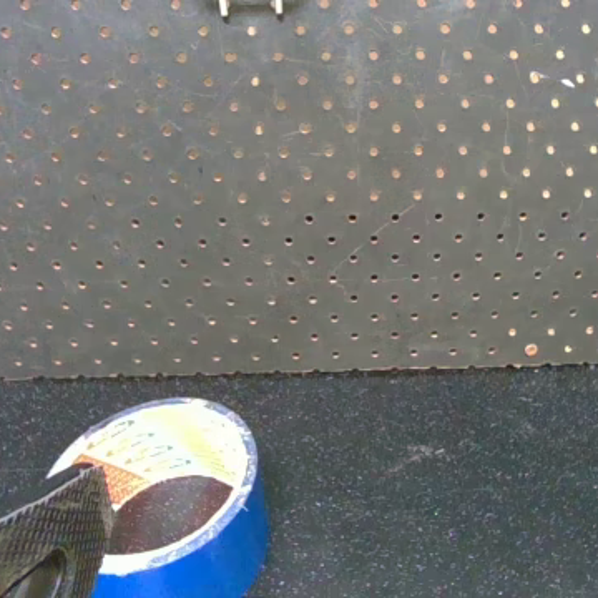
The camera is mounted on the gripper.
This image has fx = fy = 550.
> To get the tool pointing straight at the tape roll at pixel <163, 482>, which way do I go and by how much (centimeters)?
11.0 cm left; 14.5 cm down
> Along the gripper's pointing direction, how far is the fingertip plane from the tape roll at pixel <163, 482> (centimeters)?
13.2 cm
